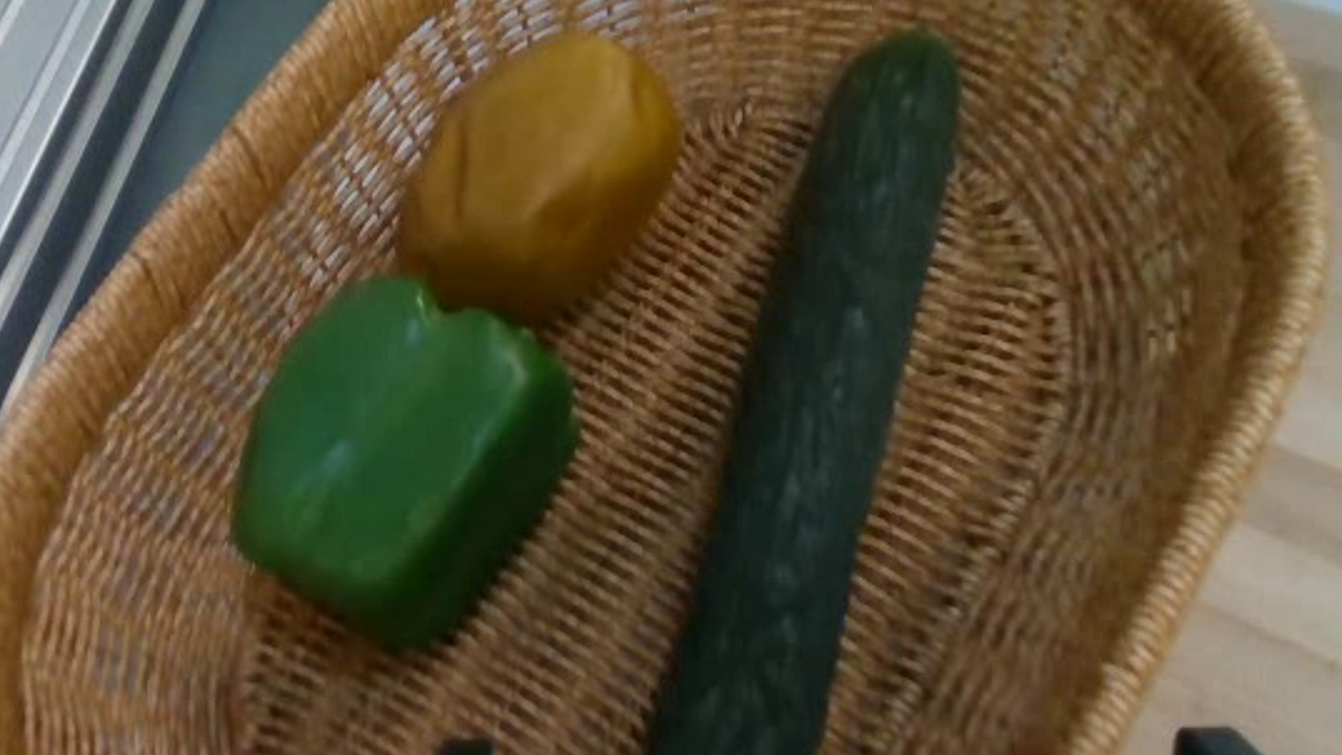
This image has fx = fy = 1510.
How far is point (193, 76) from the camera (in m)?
0.558
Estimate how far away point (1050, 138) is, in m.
0.412
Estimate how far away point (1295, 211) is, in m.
0.323
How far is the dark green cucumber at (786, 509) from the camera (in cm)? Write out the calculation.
Actual size ≈ 3.1 cm
Endpoints: (722, 492), (860, 529)
Apparent size = √((860 - 722)² + (529 - 492)²) = 143 px
Depth = focal length · actual size / apparent size = 1510 · 3.1 / 143 = 32.7 cm
